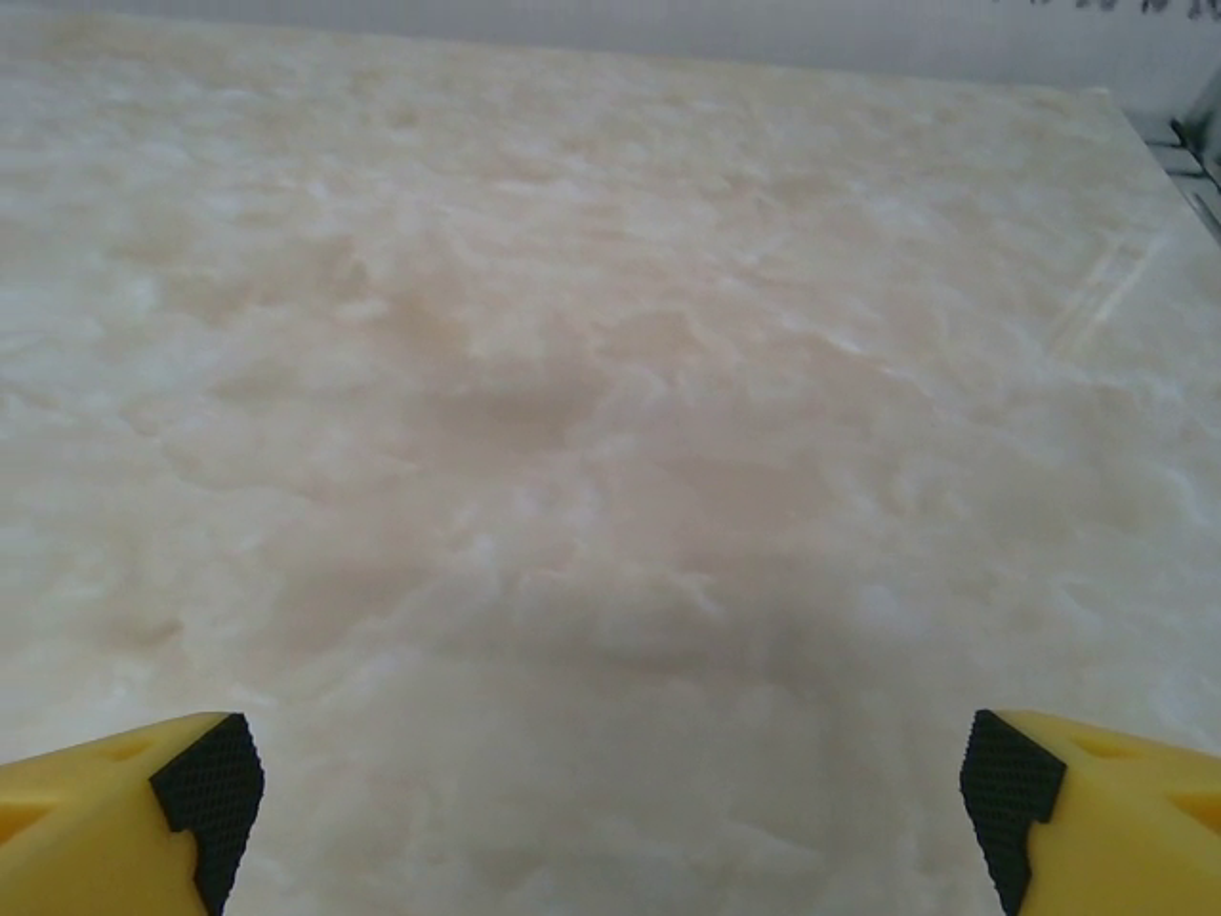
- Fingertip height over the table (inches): 4
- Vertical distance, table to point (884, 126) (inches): 0
